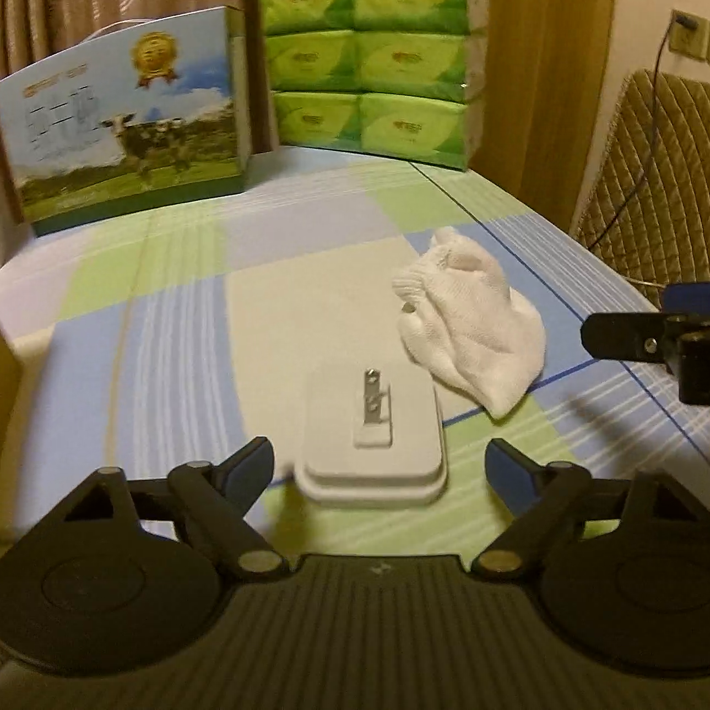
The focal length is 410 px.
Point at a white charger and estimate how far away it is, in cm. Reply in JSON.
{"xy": [371, 447], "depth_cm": 15.7}
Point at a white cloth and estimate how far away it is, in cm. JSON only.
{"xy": [472, 330], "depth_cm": 19.8}
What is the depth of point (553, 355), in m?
0.235
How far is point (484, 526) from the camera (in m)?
0.160
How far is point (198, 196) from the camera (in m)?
0.382
